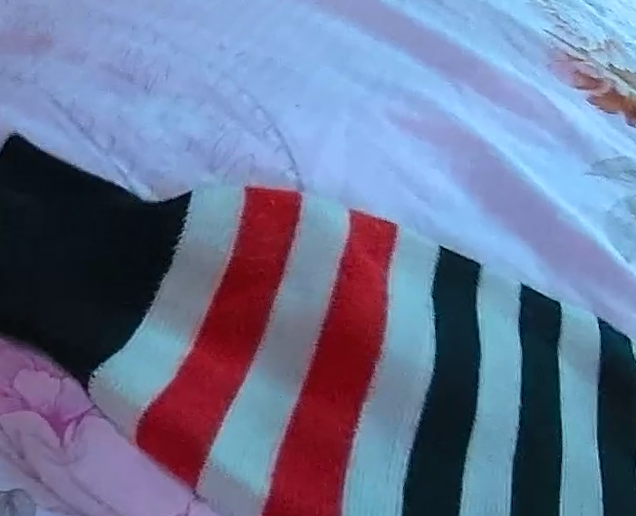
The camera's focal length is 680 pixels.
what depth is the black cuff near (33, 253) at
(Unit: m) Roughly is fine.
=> 0.18 m.
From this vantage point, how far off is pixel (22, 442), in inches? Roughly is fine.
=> 6 in.
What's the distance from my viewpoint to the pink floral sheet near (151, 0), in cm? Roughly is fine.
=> 28 cm.
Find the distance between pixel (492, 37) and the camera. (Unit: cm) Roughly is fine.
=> 36 cm.
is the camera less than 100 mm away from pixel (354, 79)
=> No.
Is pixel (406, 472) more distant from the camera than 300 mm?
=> No.
